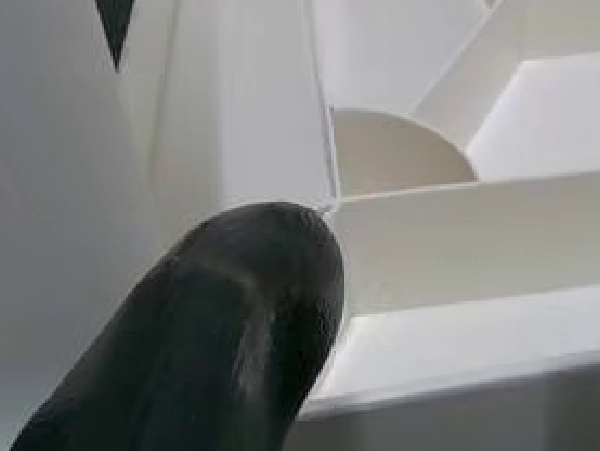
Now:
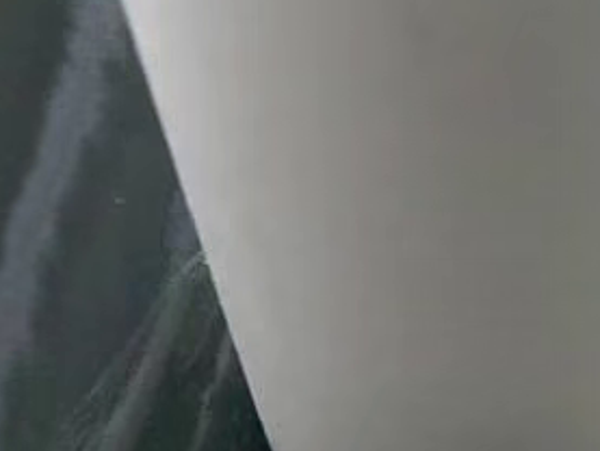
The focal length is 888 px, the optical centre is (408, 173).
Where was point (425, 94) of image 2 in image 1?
out of view
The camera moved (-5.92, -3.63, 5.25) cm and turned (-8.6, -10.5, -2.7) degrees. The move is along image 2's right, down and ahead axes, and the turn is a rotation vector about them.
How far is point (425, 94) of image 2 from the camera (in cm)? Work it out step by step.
In image 1: out of view, so can't triangulate
Depth by eye ≈ 4.8 cm
